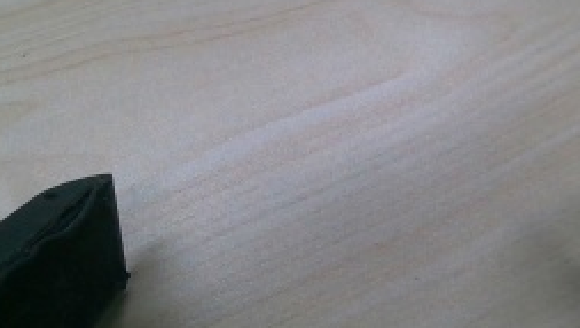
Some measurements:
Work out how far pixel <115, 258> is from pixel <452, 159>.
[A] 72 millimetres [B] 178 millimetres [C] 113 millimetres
[A] 72 millimetres
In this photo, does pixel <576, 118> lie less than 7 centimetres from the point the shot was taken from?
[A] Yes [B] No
[B] No
